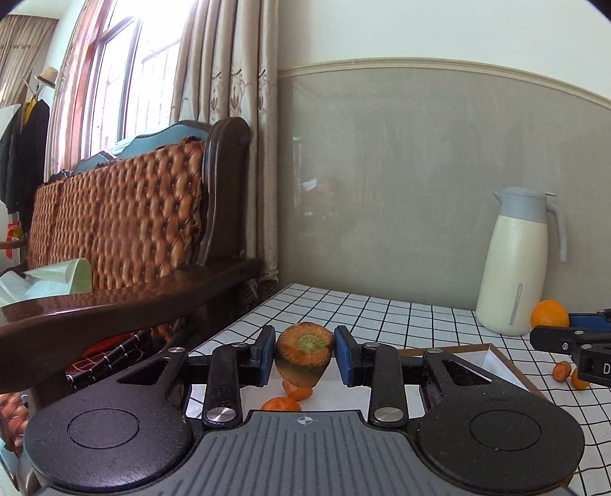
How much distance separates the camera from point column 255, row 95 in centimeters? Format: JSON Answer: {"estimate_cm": 61.6}
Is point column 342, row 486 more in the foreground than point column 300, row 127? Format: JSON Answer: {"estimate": true}
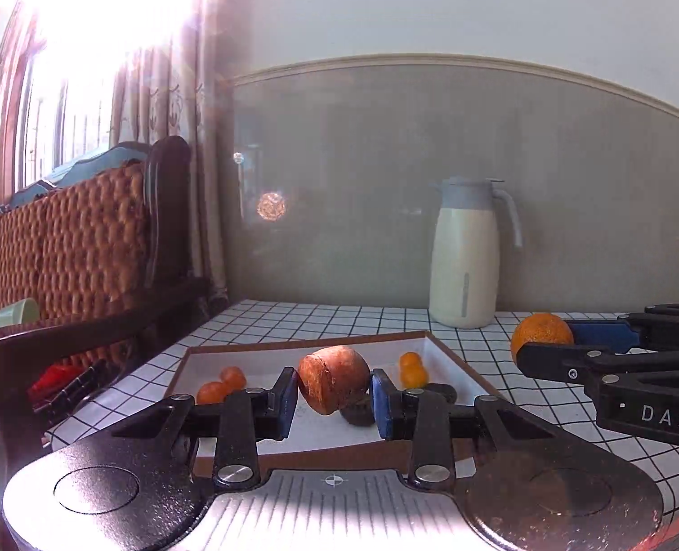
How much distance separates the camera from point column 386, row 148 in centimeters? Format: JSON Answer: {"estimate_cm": 68.2}
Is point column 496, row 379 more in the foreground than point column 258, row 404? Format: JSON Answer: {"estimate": false}
